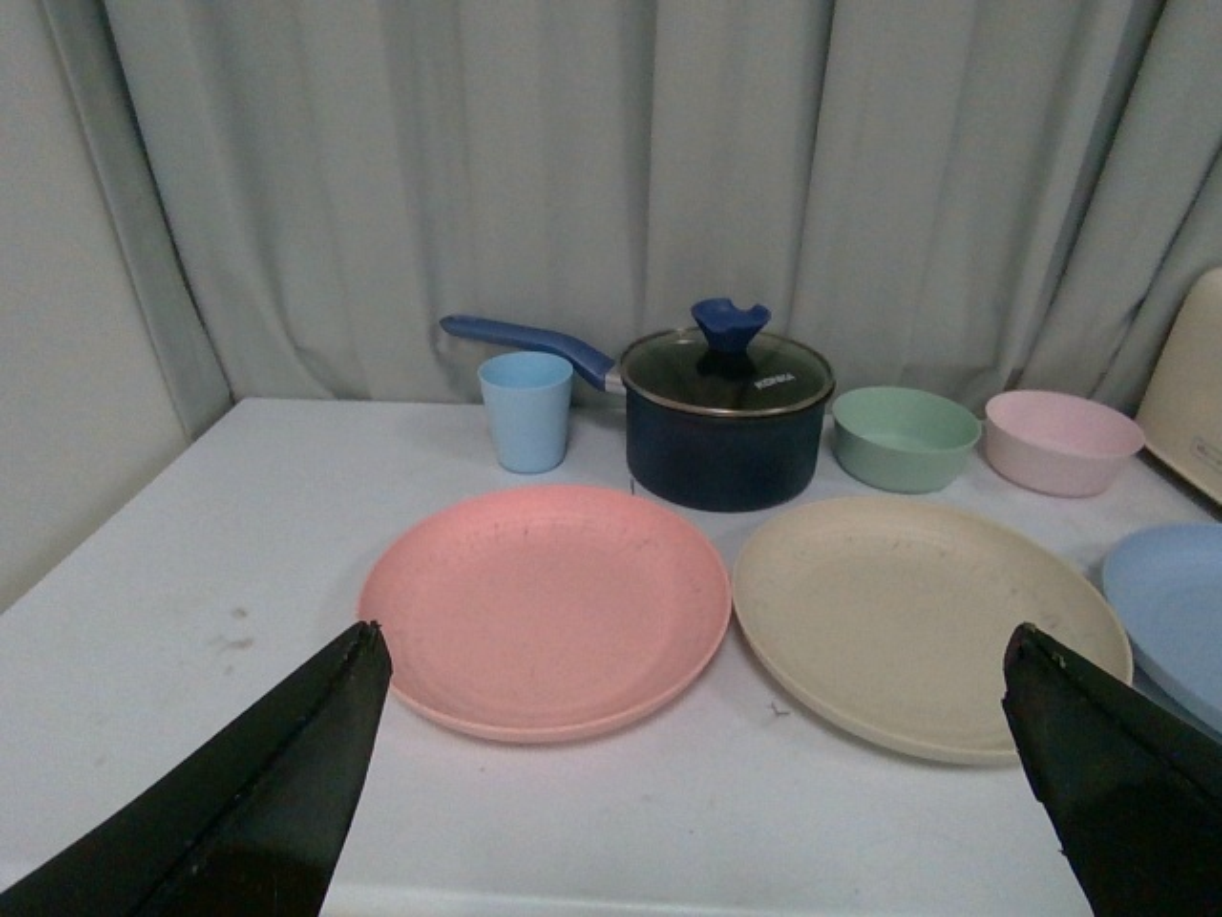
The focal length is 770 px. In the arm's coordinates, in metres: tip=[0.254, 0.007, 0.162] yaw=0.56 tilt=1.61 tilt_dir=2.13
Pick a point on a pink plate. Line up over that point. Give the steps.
Pink plate: at (545, 604)
Spot straight below the gripper: below the picture
Offset right in the picture: about -0.045 m
Offset up in the picture: about 0.314 m
Picture right, in the arm's axes = (cos(yaw), sin(yaw)) = (cos(0.56), sin(0.56)) = (0.847, 0.531)
Picture up, in the arm's axes = (-sin(yaw), cos(yaw)) = (-0.531, 0.847)
Move = offset right * picture right + offset up * picture up = -0.045 * (0.847, 0.531) + 0.314 * (-0.531, 0.847) = (-0.205, 0.242) m
Goal = tip + move = (0.254, 0.007) + (-0.205, 0.242) = (0.049, 0.249) m
Distance to move = sqrt((-0.205)^2 + 0.242^2) = 0.317 m
Lined up to begin with (within 0.02 m)? 0.317 >= 0.02, so no
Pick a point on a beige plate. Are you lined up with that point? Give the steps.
Beige plate: at (927, 619)
Spot straight below the gripper: below the picture
Offset right in the picture: about 0.195 m
Offset up in the picture: about 0.297 m
Picture right, in the arm's axes = (cos(yaw), sin(yaw)) = (cos(0.56), sin(0.56)) = (0.847, 0.531)
Picture up, in the arm's axes = (-sin(yaw), cos(yaw)) = (-0.531, 0.847)
Move = offset right * picture right + offset up * picture up = 0.195 * (0.847, 0.531) + 0.297 * (-0.531, 0.847) = (0.007, 0.355) m
Goal = tip + move = (0.254, 0.007) + (0.007, 0.355) = (0.261, 0.362) m
Distance to move = sqrt(0.007^2 + 0.355^2) = 0.355 m
Lined up (within 0.02 m)? 0.355 >= 0.02, so no
